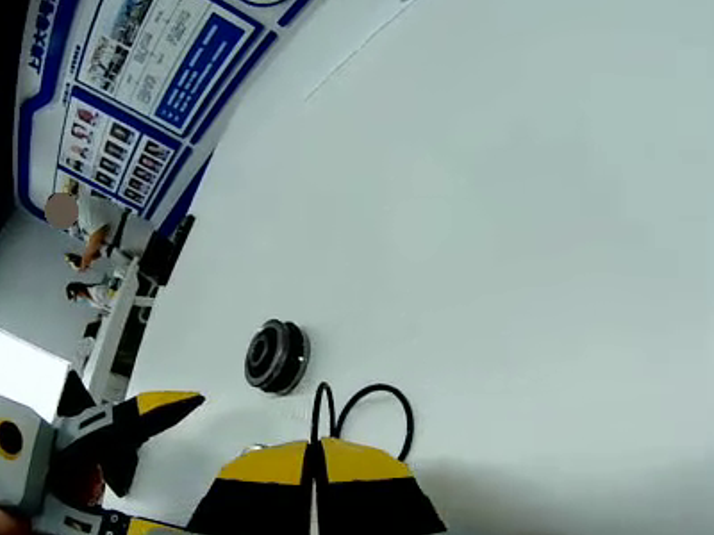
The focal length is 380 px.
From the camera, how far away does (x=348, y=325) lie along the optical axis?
0.632 ft

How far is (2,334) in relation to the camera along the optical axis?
2.664 meters

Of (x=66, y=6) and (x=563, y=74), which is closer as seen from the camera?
(x=563, y=74)

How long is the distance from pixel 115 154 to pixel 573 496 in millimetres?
3450

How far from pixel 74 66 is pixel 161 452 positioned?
9.531ft

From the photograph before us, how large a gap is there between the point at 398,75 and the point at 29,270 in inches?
182.28

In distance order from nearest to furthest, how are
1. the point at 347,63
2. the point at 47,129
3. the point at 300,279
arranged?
the point at 300,279 → the point at 347,63 → the point at 47,129

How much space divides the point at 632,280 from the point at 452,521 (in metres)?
0.095

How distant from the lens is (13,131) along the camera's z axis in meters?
2.237

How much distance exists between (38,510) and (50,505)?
0.036 feet

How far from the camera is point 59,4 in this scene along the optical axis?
1.431 metres

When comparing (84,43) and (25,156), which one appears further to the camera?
(25,156)

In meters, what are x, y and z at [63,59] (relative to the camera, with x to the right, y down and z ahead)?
(-2.073, -1.530, 1.801)

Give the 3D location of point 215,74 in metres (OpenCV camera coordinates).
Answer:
(-0.900, -1.278, 2.118)

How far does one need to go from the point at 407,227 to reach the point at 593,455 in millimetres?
138

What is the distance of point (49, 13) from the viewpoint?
4.791 feet

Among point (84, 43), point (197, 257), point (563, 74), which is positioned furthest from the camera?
point (84, 43)

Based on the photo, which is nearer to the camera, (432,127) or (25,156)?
(432,127)

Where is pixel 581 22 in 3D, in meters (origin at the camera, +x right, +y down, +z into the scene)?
(0.124, -0.128, 0.143)

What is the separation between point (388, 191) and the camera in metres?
0.218

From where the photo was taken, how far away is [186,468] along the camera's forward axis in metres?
0.261

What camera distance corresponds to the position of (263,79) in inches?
35.70

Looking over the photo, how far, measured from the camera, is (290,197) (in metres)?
0.339
